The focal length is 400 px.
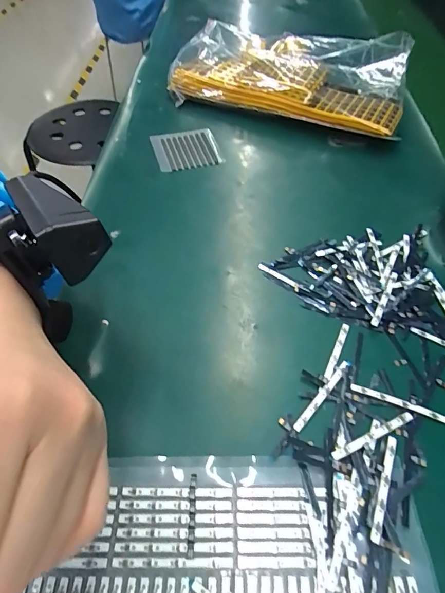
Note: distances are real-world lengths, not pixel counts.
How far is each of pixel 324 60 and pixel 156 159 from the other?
0.812 ft

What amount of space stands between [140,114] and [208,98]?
86 mm

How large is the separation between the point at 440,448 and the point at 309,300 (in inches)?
4.99

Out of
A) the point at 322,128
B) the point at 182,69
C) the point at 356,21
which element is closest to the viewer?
the point at 322,128

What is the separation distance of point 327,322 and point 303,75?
1.050ft

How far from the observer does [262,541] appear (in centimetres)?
20.5

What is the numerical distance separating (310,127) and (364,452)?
1.172 ft

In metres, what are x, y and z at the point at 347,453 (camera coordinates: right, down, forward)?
(0.072, 0.090, 0.229)

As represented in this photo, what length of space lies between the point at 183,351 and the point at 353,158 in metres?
0.292

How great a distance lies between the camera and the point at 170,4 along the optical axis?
755mm

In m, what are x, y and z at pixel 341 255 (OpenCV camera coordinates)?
(0.097, -0.034, 0.327)

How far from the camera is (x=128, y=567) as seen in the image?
7.80 inches

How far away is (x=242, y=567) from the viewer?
0.199 m

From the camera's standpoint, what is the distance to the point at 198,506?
21.5 centimetres

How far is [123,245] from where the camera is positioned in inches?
13.64

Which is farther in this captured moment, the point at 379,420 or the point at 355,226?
the point at 355,226

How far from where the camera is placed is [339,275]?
32.0 cm

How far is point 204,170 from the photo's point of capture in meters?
0.419

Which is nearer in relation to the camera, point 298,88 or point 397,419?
point 397,419

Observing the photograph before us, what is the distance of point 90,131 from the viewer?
43.23 inches

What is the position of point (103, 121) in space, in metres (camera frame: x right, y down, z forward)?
(-0.329, -0.483, 1.101)

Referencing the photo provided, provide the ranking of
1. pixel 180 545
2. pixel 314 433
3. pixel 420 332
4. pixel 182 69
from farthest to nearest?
1. pixel 182 69
2. pixel 420 332
3. pixel 314 433
4. pixel 180 545

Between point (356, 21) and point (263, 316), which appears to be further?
point (356, 21)
